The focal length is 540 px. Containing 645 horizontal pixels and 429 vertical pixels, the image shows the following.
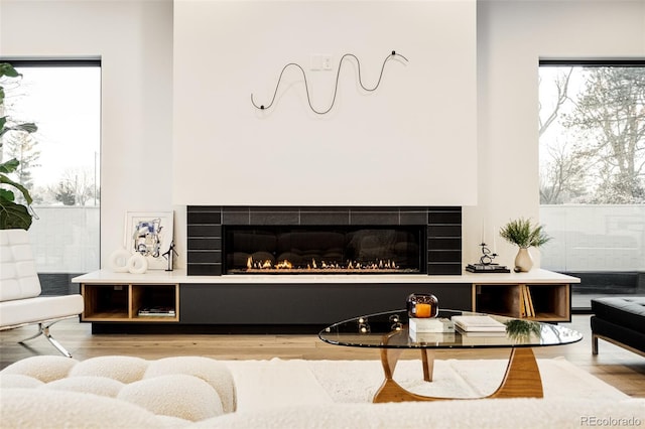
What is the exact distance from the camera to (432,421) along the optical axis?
0.63 meters

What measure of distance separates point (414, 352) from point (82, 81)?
3.95 meters

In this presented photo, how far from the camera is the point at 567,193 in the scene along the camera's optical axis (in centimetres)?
515

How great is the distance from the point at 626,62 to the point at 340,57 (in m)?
2.86

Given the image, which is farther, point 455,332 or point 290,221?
point 290,221

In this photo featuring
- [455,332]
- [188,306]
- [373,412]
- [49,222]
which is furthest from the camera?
[49,222]

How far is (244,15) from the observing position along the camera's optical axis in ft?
14.5

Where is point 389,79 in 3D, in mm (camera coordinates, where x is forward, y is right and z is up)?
(4445, 556, 1125)

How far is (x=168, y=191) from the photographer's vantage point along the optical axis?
4.89 m

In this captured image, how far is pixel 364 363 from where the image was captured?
11.3ft

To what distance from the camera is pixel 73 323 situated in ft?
15.5

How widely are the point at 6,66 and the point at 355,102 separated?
2.87 m

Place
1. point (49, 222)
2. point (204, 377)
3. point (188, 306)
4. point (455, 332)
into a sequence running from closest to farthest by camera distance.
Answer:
point (204, 377) < point (455, 332) < point (188, 306) < point (49, 222)

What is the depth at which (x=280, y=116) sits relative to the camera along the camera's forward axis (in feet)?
14.6

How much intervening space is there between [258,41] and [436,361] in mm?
2865

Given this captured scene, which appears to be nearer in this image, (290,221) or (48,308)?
(48,308)

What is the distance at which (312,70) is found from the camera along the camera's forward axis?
444cm

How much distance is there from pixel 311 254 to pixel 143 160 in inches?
69.3

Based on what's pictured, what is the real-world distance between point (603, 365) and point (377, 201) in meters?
1.99

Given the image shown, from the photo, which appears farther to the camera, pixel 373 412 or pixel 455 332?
pixel 455 332

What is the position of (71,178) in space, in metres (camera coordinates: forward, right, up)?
(5.09, -2.39, 0.34)

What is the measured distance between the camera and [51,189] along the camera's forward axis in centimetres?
508

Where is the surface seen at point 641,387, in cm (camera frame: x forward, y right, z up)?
(297, 177, -96)
